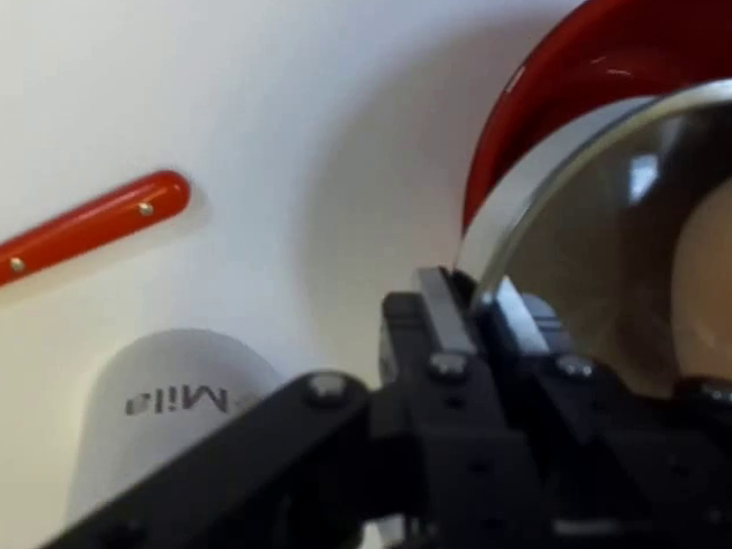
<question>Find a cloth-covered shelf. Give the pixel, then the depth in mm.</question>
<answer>I don't see any cloth-covered shelf in this image.</answer>
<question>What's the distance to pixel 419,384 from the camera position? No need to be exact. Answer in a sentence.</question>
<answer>It's about 126 millimetres away.</answer>
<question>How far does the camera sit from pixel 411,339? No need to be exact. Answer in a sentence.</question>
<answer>It's roughly 148 millimetres from the lens.</answer>
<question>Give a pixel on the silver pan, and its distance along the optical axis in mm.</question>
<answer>589,261, 189 millimetres</answer>
